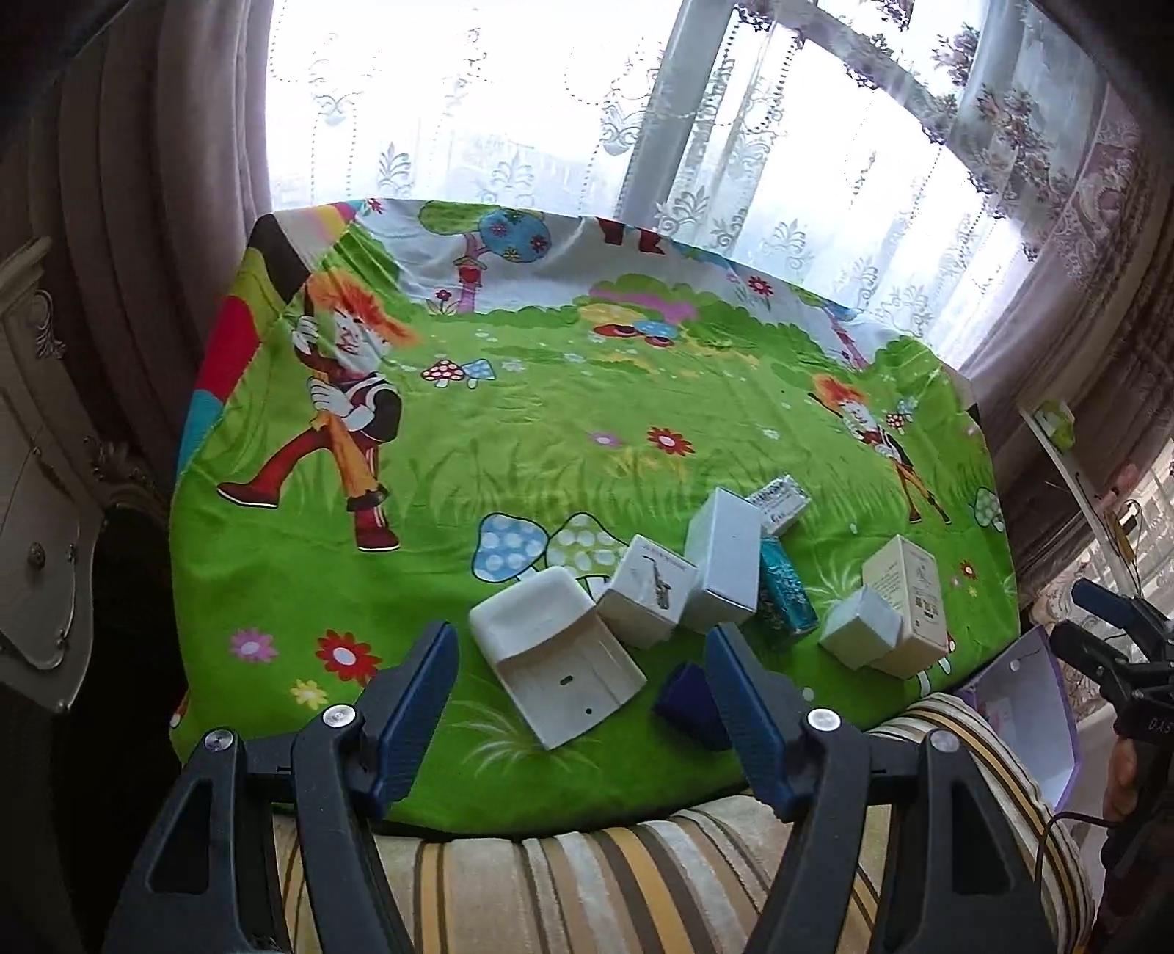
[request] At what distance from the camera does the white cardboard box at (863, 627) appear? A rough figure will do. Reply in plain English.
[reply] The white cardboard box at (863, 627) lies at roughly 0.25 m from the camera.
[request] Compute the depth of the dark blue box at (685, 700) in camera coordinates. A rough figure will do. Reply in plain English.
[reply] The distance from the camera to the dark blue box at (685, 700) is 0.21 m.
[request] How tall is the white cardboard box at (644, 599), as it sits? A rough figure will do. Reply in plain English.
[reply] In this pose, the height of the white cardboard box at (644, 599) is 0.04 m.
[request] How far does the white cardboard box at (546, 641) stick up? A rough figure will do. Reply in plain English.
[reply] In this pose, the height of the white cardboard box at (546, 641) is 0.03 m.
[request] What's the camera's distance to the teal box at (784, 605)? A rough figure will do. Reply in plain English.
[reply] The teal box at (784, 605) appears at a camera distance of 0.26 m.
